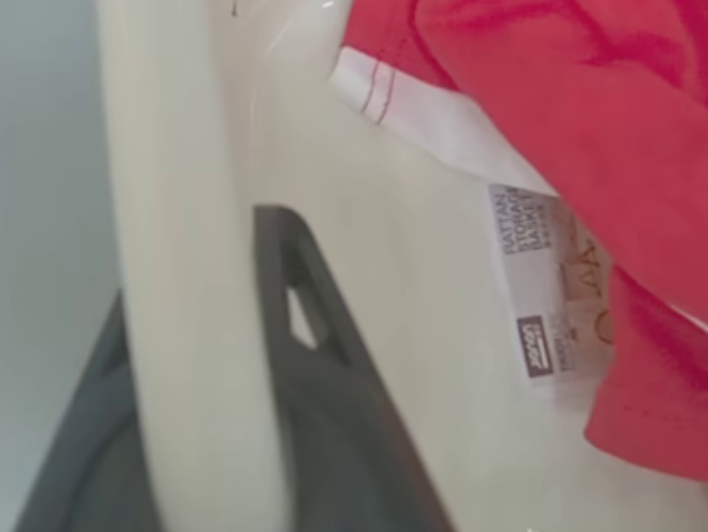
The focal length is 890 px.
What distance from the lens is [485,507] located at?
9.11 inches

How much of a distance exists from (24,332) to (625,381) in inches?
6.04

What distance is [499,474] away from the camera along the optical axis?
23.7 cm

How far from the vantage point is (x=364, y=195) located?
23.7cm

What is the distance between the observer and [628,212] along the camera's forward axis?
8.42 inches

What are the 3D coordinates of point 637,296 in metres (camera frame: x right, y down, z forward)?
(0.068, 0.007, 0.230)

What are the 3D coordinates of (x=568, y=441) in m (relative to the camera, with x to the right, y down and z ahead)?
(0.053, 0.044, 0.244)

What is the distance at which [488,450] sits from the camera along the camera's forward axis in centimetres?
23.7

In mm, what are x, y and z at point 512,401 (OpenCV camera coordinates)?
(39, 34, 243)

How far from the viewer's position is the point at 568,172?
0.217 metres

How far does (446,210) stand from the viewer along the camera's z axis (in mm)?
248

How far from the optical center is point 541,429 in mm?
243

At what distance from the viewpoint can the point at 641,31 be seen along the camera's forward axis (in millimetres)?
223

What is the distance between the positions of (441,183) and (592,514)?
0.299ft
